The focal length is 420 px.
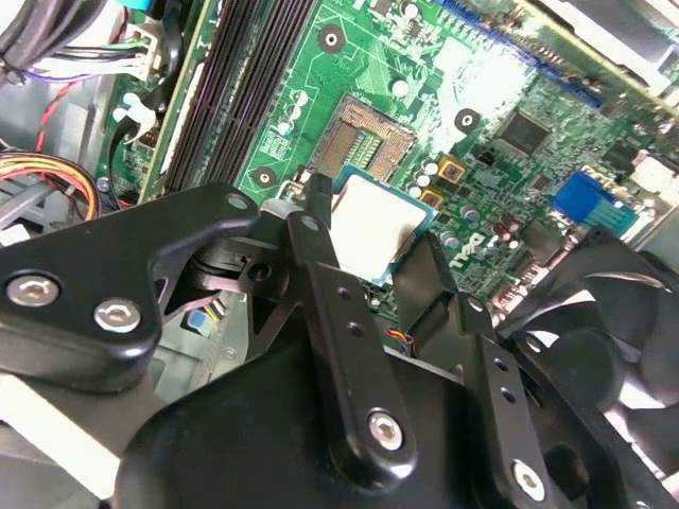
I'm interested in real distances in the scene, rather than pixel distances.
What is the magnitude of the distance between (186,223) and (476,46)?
164 millimetres

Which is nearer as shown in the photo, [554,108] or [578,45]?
[578,45]

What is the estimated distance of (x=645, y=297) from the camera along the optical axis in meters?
0.159

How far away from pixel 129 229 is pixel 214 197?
2.6 cm

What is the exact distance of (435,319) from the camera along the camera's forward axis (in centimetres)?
12.7

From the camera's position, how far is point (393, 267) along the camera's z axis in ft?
0.529

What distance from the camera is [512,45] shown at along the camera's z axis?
7.21 inches

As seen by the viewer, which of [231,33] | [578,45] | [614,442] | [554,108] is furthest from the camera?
[554,108]

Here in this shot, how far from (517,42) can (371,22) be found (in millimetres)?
63

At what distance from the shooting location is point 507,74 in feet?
0.645

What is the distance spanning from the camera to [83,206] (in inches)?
9.37

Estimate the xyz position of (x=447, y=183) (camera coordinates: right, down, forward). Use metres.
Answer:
(0.058, -0.037, 0.226)

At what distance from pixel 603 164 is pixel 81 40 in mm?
270

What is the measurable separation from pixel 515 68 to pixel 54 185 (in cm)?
23.0

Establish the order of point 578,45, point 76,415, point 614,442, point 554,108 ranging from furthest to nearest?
point 554,108 → point 578,45 → point 614,442 → point 76,415

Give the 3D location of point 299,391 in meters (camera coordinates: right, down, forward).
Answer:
(-0.006, 0.023, 0.069)

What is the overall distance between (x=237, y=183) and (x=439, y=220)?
4.49 inches

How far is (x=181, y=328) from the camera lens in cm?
29.4

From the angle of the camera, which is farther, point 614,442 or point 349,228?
point 349,228

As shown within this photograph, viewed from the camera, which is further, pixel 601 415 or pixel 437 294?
pixel 437 294

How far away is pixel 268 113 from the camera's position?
0.679 ft

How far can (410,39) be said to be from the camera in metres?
0.189

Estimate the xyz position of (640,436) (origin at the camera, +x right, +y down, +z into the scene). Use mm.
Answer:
(101, 62, 139)
